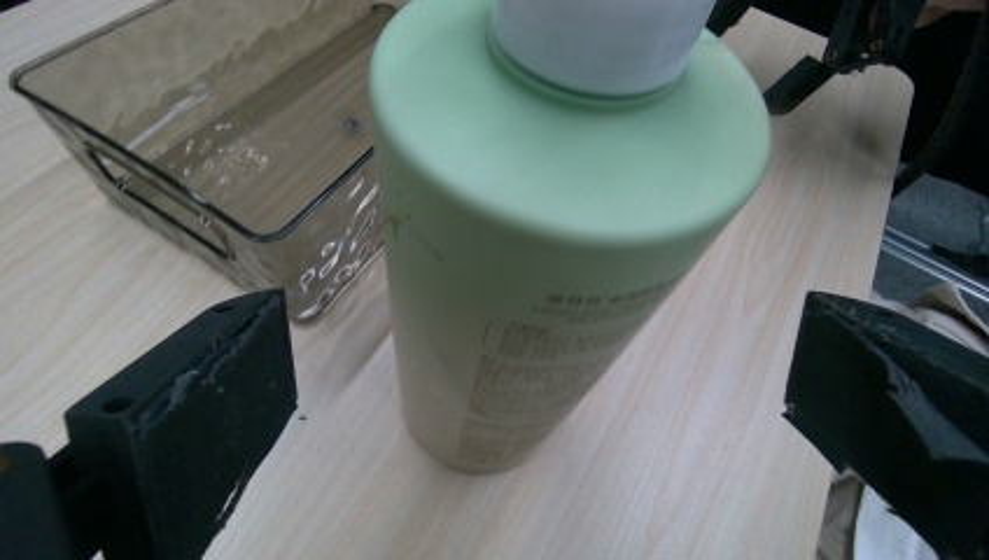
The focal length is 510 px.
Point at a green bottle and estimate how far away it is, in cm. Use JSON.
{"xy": [560, 234], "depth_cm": 8.6}
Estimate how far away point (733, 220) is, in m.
0.332
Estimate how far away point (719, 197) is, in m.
0.092
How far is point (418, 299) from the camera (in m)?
0.123
